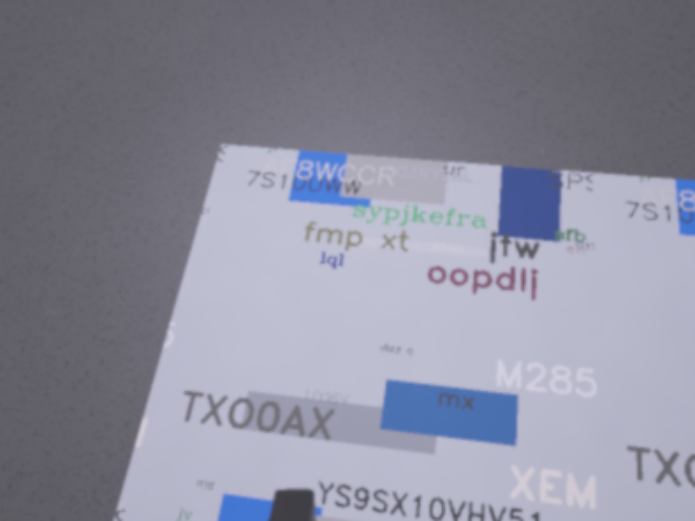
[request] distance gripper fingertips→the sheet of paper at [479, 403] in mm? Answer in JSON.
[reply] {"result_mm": 95}
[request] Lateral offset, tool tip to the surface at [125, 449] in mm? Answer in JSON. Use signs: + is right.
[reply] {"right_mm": -105}
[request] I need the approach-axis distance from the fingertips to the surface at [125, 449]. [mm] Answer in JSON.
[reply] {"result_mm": 83}
